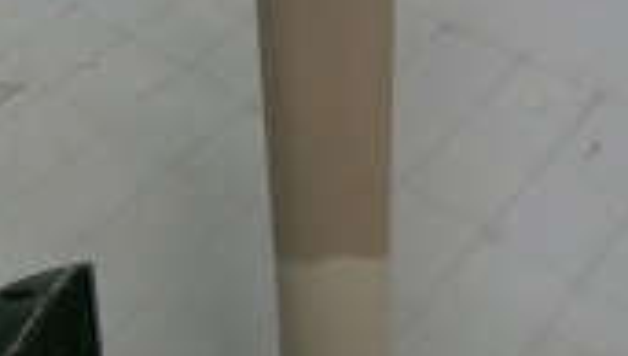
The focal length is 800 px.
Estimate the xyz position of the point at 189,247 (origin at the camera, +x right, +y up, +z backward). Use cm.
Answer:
(-2.3, -1.3, -14.9)

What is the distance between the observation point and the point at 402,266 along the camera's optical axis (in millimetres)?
145

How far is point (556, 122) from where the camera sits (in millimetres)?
171

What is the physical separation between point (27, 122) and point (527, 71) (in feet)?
0.359

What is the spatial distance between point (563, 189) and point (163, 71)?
0.297ft

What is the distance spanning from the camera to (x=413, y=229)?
151 mm

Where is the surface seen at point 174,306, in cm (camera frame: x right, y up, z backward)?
(-2.5, -2.3, -14.0)

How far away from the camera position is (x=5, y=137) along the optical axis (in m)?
0.170

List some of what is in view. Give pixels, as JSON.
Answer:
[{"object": "stick", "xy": [328, 299]}]

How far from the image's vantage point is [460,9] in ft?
0.650

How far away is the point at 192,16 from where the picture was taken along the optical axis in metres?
0.197

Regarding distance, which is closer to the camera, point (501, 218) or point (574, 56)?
point (501, 218)

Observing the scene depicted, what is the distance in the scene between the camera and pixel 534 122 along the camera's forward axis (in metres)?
0.171

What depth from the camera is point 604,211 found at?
0.154 m

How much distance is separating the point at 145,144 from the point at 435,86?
0.209ft

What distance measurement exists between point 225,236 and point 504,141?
2.41 inches
